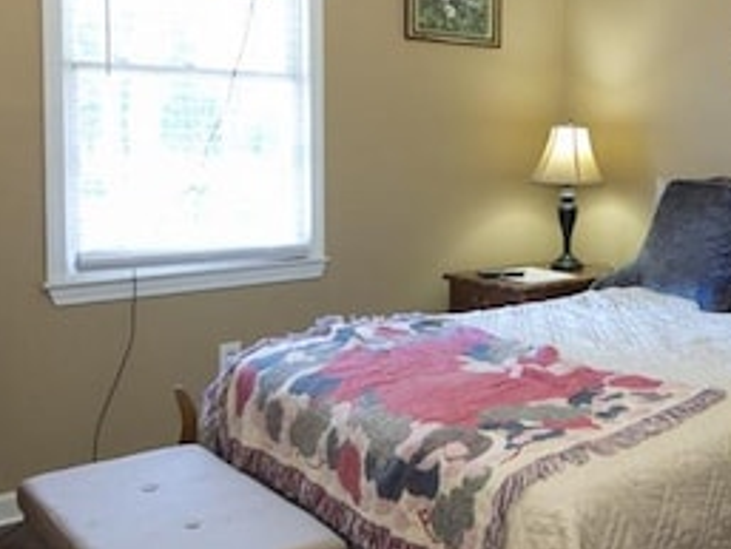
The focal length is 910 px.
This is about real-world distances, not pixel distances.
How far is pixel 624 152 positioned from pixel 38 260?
95.0 inches

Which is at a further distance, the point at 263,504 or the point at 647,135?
the point at 647,135

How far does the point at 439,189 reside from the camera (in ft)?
13.5

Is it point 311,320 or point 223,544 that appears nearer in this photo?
point 223,544

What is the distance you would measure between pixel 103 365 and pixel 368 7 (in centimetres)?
171

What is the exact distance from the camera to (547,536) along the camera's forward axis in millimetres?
1544

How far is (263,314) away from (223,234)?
0.35m

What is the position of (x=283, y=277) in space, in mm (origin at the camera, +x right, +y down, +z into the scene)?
(-303, 3, 3801)

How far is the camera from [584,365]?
7.48 ft

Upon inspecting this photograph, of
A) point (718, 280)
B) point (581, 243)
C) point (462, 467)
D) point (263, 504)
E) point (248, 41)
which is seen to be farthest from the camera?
point (581, 243)

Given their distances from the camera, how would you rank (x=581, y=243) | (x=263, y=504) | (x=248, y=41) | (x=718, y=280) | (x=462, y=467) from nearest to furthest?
(x=462, y=467), (x=263, y=504), (x=718, y=280), (x=248, y=41), (x=581, y=243)

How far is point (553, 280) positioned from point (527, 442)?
2.15 m

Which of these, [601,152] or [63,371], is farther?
[601,152]

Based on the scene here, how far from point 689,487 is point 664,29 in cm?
273

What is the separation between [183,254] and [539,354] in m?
1.67

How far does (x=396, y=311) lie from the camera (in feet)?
13.3

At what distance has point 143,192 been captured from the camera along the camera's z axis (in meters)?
3.51

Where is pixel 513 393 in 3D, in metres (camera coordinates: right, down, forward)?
(0.33, 0.26, 2.03)

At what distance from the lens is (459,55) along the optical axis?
13.3 ft

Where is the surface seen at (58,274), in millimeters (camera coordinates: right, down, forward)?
(-993, -13, 3382)

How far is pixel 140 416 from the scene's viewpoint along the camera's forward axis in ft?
11.8

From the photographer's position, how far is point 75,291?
3.43 metres

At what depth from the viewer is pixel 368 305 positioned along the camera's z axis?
3982mm
